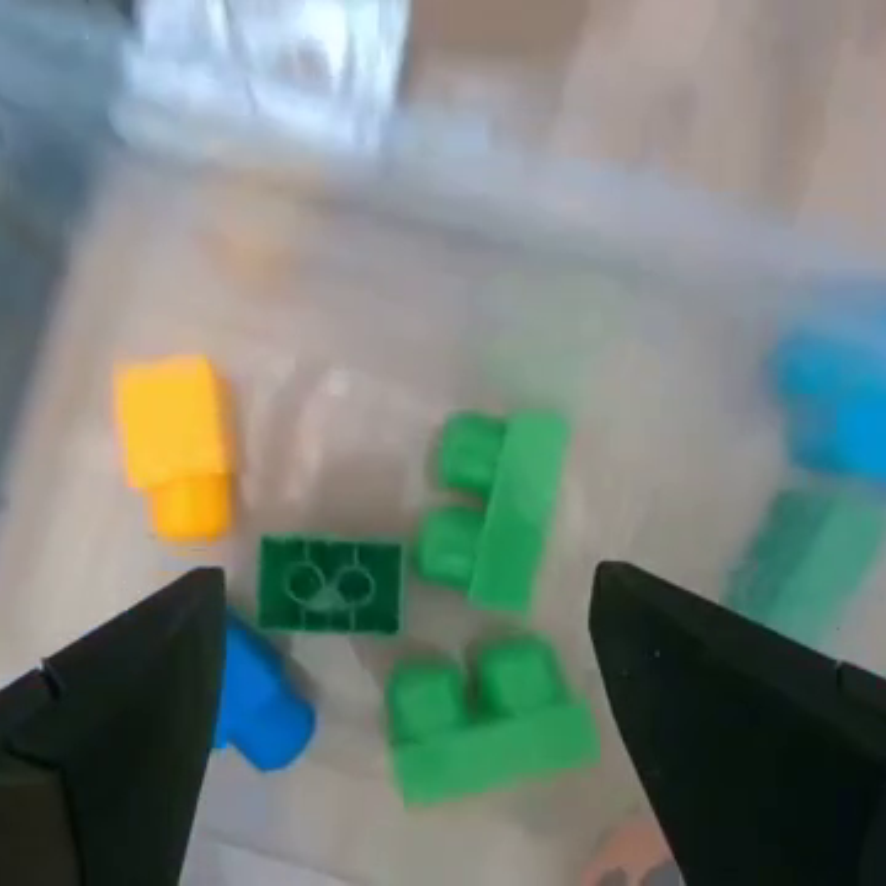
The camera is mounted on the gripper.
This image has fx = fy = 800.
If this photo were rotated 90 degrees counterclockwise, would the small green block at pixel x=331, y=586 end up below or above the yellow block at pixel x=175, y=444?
Above

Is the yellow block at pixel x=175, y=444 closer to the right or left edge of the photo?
Left

